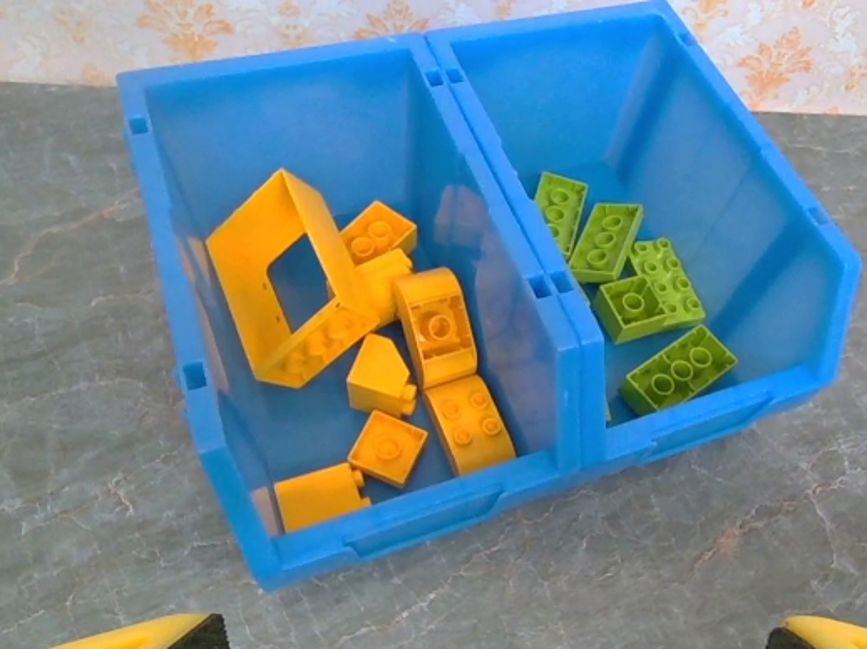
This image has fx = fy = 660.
Which direction, right or left in the image, do you nudge the green brick at (561, 196) to move it nearer the green lego at (695, 360)?
Answer:
Right.
Using the usual image convention with the origin at the top-left corner, which has a smaller row index: the green brick at (561, 196) or the green lego at (695, 360)?
Answer:
The green brick.
A bar sliding in from the left side of the image would reach which one last, the green lego at (695, 360) or the green brick at (561, 196)?
Answer:
The green lego.
Sorting by position in the frame with the highest in the image listed first, which of the green brick at (561, 196) or the green lego at (695, 360) comes first?
Answer:
The green brick.
